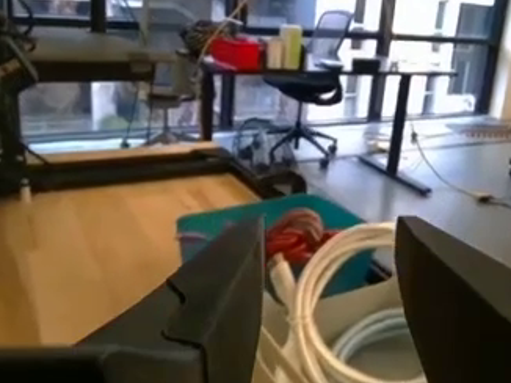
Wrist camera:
**How far is the blue bin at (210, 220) from the end of the gripper fingers, in centimeters?**
approx. 43.5 centimetres

